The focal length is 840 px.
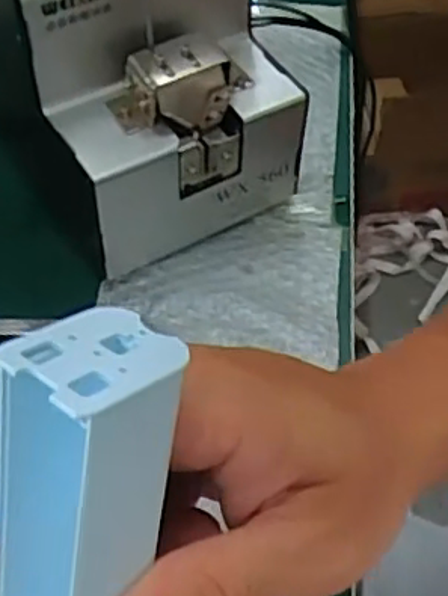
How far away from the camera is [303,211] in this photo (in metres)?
0.485

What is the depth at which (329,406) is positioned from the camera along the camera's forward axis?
0.216 m

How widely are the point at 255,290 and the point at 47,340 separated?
0.935ft

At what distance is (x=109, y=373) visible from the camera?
0.157 metres

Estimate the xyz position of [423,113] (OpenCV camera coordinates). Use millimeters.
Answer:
(321, -297, 1356)

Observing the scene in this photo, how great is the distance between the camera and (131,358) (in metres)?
0.162

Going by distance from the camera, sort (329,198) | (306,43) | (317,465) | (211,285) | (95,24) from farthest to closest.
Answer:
(306,43), (329,198), (211,285), (95,24), (317,465)

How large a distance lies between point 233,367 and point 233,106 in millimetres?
238

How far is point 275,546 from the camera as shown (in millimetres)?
198

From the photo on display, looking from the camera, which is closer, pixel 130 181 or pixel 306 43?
pixel 130 181

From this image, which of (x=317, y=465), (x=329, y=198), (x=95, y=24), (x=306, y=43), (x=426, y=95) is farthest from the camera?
(x=426, y=95)

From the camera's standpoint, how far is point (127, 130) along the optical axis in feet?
1.340

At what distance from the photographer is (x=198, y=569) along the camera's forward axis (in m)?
0.189

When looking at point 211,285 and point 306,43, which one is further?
point 306,43

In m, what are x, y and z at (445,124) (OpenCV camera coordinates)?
(0.366, -0.287, 1.387)

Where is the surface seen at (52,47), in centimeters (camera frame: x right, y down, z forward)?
(-8.1, -11.8, 39.8)

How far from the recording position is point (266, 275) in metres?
0.453

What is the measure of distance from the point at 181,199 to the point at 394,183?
3.451ft

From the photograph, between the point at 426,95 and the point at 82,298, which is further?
the point at 426,95

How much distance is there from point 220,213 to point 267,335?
79 millimetres

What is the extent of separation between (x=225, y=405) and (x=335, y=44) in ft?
1.421

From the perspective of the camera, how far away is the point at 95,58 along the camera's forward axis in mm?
415

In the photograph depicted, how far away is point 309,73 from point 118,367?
0.441 metres
